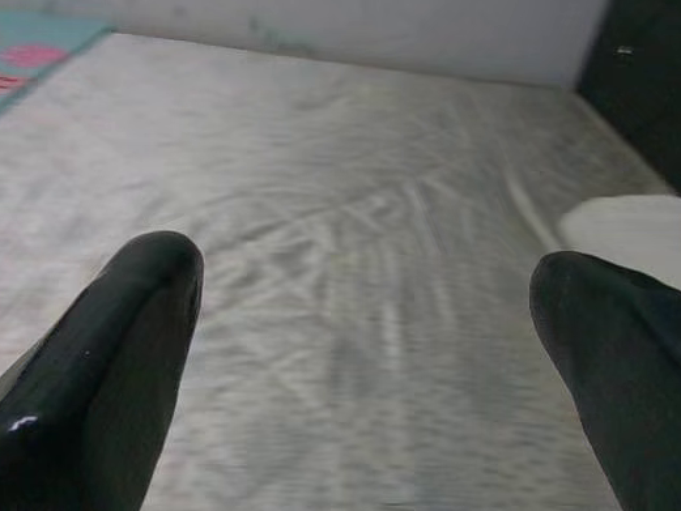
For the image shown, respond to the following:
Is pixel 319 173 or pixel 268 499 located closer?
pixel 268 499

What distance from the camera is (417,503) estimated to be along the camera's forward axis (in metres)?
0.473

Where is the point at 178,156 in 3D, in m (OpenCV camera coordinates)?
(-0.268, -0.165, 0.873)

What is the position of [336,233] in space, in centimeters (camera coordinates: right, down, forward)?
(-0.5, -3.2, 76.7)

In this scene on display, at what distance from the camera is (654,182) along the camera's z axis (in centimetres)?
103.2

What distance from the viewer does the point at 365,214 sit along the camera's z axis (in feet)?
2.667

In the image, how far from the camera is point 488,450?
0.525m

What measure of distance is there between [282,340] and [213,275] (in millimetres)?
134

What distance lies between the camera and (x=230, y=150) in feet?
2.977

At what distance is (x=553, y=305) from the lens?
97 millimetres

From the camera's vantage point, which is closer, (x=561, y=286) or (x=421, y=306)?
(x=561, y=286)

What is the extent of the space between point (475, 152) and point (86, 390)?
1.034m

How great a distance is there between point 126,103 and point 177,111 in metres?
0.100

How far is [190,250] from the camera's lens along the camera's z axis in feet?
0.321

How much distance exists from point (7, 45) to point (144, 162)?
1.895 ft

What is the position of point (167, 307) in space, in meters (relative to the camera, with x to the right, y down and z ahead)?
(-0.027, 0.008, 0.083)

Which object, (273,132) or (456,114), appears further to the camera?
(456,114)

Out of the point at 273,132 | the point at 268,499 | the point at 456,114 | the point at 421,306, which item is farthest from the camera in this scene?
the point at 456,114

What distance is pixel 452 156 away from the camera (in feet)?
3.302

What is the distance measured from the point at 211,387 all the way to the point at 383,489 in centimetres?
19.2

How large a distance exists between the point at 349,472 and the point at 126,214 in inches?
18.31

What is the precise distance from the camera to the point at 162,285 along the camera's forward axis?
0.266 feet

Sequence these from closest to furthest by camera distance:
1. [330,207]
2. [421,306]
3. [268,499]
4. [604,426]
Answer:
[604,426] → [268,499] → [421,306] → [330,207]
